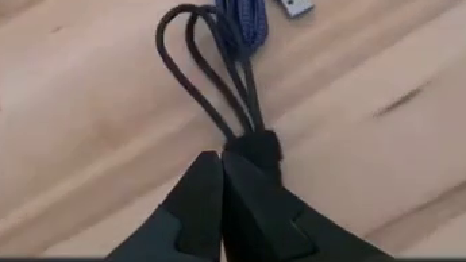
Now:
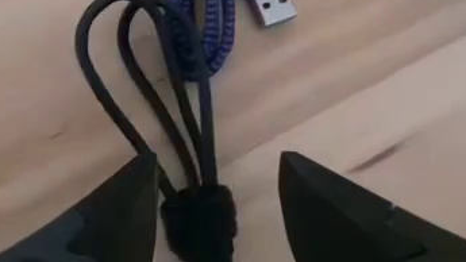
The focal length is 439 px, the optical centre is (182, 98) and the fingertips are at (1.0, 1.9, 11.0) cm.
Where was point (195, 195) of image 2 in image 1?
[250, 135]
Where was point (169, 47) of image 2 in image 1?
[220, 39]
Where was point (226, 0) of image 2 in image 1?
[255, 1]
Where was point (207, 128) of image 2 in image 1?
[254, 89]
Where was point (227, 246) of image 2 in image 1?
[277, 168]
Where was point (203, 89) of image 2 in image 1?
[246, 66]
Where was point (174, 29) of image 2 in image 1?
[221, 25]
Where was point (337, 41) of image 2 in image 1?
[352, 18]
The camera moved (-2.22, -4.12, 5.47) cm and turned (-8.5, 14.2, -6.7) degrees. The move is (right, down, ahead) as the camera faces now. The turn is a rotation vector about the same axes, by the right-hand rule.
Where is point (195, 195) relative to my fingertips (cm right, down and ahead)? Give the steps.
In image 1: (250, 135)
Lens distortion: small
Without the rotation = (250, 135) rotated by (8.5, -14.2, 6.7) degrees = (140, 71)
Shift in y = 71 - 195 = -124 px
Pixels from centre = 71 - 98 = -27 px
Depth = (focal length · move down - pixels from centre · move ahead) / shift = (439 · (-4.12) - (-27) · 5.47) / (-124) = (-1808.68 - (-147.69)) / (-124) = -1660.99 / (-124) = 13.4 cm
Right of the camera = (x - centre x) · depth / focal length = (195 - 182) · 13.4 / 439 = 0.4 cm
Down from the camera = (y - centre y) · depth / focal length = (195 - 98) · 13.4 / 439 = 3.0 cm
Offset = (right, down, depth) - fingertips = (0.4, 3.0, 13.4) - (1.0, 1.9, 11.0) = (-0.6, 1.1, 2.4) cm
Between the fingers? no
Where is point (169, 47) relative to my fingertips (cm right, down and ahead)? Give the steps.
In image 1: (220, 39)
Lens distortion: small
Without the rotation = (220, 39) rotated by (8.5, -14.2, 6.7) degrees = (121, -31)
Shift in y = -31 - 47 = -78 px
Pixels from centre = -31 - 98 = -129 px
Depth = (focal length · move down - pixels from centre · move ahead) / shift = (439 · (-4.12) - (-129) · 5.47) / (-78) = (-1808.68 - (-705.63)) / (-78) = -1103.05 / (-78) = 14.1 cm
Right of the camera = (x - centre x) · depth / focal length = (169 - 182) · 14.1 / 439 = -0.4 cm
Down from the camera = (y - centre y) · depth / focal length = (47 - 98) · 14.1 / 439 = -1.6 cm
Offset = (right, down, depth) - fingertips = (-0.4, -1.6, 14.1) - (1.0, 1.9, 11.0) = (-1.4, -3.5, 3.1) cm
Between the fingers? no
